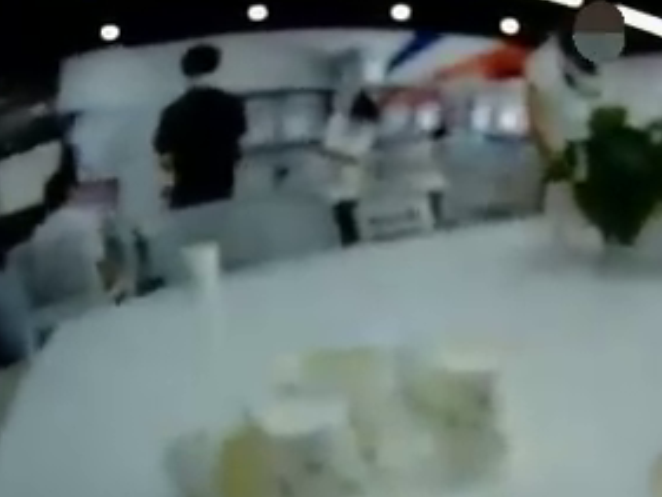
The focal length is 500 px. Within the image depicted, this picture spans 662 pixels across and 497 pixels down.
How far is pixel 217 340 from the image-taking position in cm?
75.3

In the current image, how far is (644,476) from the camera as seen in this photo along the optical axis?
10.99 inches

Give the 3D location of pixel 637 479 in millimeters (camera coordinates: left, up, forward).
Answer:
(-208, -162, 279)

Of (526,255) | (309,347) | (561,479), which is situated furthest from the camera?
(526,255)

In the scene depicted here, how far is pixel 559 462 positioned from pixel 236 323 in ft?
1.933

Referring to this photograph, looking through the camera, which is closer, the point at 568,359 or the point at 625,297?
the point at 568,359

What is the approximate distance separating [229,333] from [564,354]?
49.4cm

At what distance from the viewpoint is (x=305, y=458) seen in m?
0.285

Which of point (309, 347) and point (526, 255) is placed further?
point (526, 255)

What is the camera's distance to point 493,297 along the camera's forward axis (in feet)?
2.439

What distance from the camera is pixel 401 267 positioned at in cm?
103.7

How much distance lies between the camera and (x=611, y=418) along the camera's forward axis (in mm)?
363

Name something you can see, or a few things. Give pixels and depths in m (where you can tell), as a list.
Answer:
- small white cup (199,260): 1.154 m
- potted plant (646,161)

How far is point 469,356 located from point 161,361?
506 millimetres

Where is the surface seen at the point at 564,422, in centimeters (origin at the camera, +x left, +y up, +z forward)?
(-19.3, -14.7, 37.3)

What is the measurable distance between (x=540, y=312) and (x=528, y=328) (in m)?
0.073

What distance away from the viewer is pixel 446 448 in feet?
1.118

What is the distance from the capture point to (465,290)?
80.8cm
